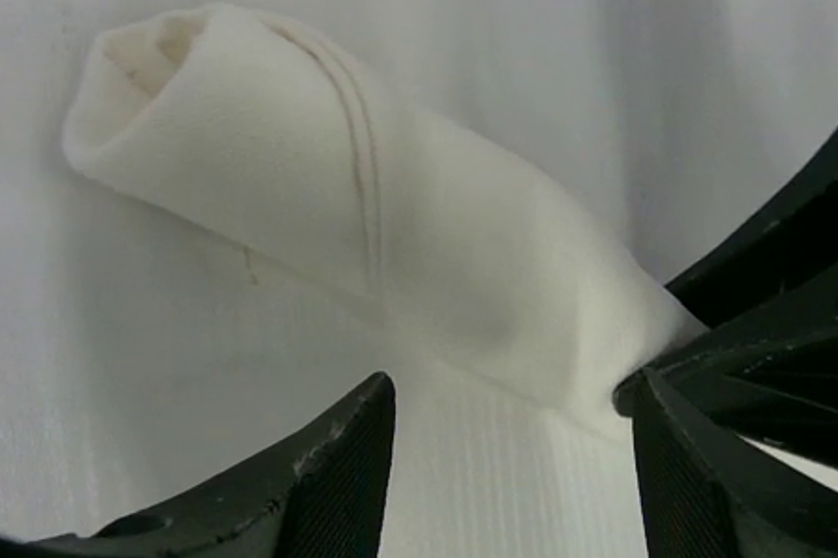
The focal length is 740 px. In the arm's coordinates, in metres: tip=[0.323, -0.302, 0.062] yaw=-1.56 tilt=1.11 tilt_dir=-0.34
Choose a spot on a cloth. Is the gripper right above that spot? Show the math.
Cloth: at (224, 115)
Going straight down, the gripper lands at: (396, 386)
Error right in the image ≈ -0.050 m
Error up in the image ≈ 0.058 m
Image right, in the arm's axes = (cos(yaw), sin(yaw)) = (cos(-1.56), sin(-1.56)) = (0.011, -1.000)
Image up, in the arm's axes = (-sin(yaw), cos(yaw)) = (1.000, 0.011)
Move = error right × image right + error up × image up = -0.050 × (0.011, -1.000) + 0.058 × (1.000, 0.011) = (0.057, 0.051) m
Goal = tip + move = (0.323, -0.302) + (0.057, 0.051) = (0.380, -0.251) m
Length of the move = √(0.057² + 0.051²) = 0.076 m
Lined up (within 0.02 m)? 0.076 ≥ 0.02, so no
